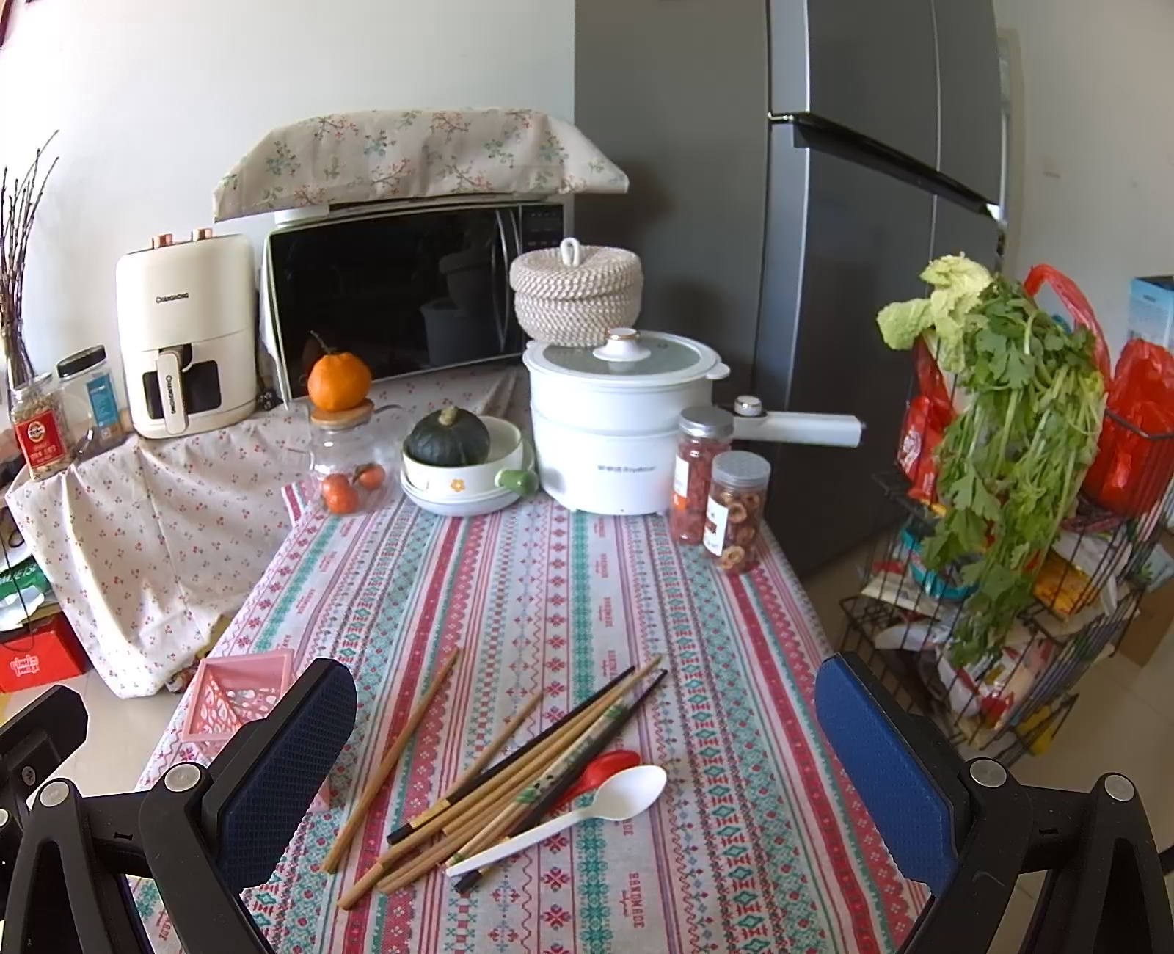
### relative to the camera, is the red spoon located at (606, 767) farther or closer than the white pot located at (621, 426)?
Closer.

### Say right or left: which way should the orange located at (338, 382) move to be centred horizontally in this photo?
Right.

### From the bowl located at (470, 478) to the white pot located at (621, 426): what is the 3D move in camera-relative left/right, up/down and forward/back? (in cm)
Right: 17.2 cm / up: 5.4 cm / back: 3.6 cm.

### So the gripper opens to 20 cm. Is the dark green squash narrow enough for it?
Yes.

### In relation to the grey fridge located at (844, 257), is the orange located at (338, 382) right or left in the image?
Left.

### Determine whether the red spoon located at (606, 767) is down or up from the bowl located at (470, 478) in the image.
Down.

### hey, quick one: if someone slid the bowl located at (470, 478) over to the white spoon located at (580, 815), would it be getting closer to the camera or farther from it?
Closer.

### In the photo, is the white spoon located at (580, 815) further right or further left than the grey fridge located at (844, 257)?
Left.

